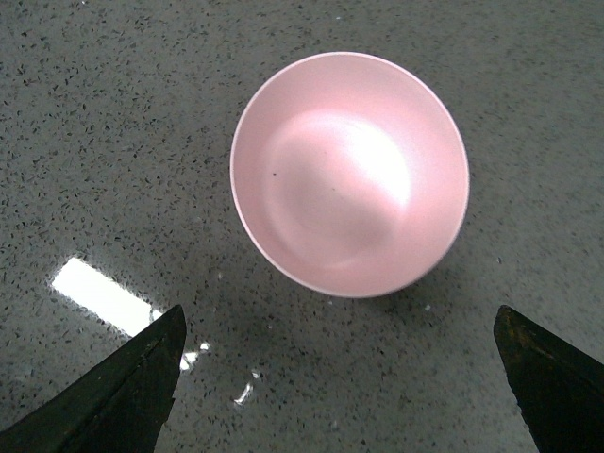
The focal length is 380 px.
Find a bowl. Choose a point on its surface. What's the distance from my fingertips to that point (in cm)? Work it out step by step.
Where the fingertips would meet: at (331, 315), depth ≈ 10.0 cm
Bowl: at (349, 174), depth ≈ 22.9 cm
Forward = object depth − fingertip depth = 22.9 − 10.0 = 12.9 cm
Right of the fingertips ≈ 2.1 cm
Down from the fingertips ≈ -5.7 cm
Total distance = √(forward² + right² + down²) = √(12.9² + 2.1² + (-5.7)²) = 14.3 cm
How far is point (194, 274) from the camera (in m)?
0.20
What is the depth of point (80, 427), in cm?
6.0
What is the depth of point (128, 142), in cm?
20.5
